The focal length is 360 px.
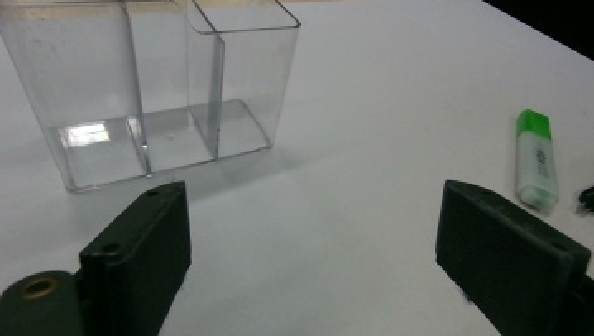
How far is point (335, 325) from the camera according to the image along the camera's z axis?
6.54 inches

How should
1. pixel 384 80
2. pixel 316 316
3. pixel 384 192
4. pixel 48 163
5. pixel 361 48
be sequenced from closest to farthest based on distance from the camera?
pixel 316 316 < pixel 48 163 < pixel 384 192 < pixel 384 80 < pixel 361 48

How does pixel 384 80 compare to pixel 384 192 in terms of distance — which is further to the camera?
pixel 384 80

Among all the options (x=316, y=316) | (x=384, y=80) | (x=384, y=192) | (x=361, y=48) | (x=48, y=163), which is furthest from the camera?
(x=361, y=48)

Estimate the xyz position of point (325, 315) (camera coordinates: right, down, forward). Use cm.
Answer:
(1.3, 7.0, 16.9)

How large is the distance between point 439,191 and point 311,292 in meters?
0.125

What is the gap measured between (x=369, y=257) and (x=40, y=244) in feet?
0.540

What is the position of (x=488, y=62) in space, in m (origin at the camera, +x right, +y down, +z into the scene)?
(0.223, -0.123, 0.425)

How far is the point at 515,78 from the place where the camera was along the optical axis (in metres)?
0.407

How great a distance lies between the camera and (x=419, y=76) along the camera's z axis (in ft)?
1.194

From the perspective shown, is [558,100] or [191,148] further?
[558,100]

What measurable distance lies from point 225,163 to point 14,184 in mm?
113

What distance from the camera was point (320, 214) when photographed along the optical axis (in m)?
0.212

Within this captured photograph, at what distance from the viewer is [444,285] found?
19.5 centimetres

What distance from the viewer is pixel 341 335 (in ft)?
0.537

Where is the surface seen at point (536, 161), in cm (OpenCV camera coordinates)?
(17.9, -0.5, 27.3)

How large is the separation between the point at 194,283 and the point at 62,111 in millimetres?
98

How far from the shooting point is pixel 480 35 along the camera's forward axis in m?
0.481

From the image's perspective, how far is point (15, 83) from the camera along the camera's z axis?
0.776 feet

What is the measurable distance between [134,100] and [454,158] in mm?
227

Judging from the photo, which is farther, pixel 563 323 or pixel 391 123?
pixel 391 123

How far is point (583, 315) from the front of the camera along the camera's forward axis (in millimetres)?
64

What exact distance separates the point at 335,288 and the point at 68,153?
0.484ft
